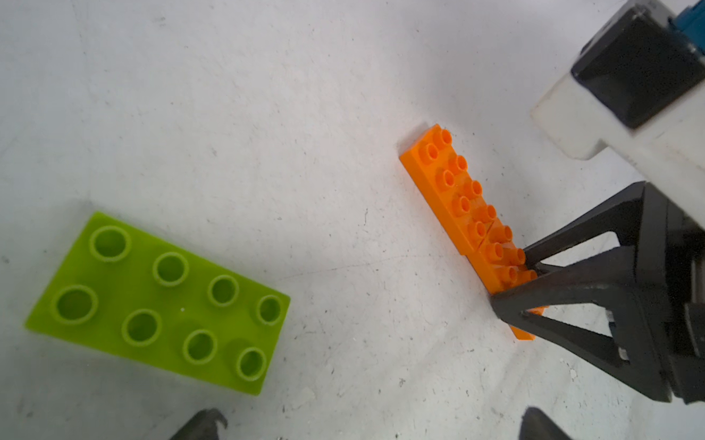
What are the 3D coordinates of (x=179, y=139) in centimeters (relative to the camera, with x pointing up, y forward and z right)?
(2.6, 12.2, -5.9)

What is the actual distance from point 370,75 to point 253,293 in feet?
0.408

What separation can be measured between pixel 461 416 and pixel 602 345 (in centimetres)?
7.6

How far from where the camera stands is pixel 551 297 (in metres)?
0.173

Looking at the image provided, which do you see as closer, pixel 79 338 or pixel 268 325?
pixel 79 338

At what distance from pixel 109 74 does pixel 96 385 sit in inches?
3.44

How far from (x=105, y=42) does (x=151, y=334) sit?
0.290 ft

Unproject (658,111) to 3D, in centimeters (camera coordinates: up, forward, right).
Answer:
(3.3, 11.7, 10.0)

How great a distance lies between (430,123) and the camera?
210mm

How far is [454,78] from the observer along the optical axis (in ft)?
0.774

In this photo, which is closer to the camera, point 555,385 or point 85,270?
point 85,270

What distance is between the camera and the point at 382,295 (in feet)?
0.530

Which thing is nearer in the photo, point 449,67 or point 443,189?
point 443,189

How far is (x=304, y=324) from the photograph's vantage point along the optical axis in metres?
0.136

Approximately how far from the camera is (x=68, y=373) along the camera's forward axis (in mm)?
93

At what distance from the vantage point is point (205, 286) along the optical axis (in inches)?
4.24

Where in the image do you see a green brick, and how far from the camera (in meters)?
(159, 303), 0.100 meters

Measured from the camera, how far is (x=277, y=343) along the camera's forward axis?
128 mm
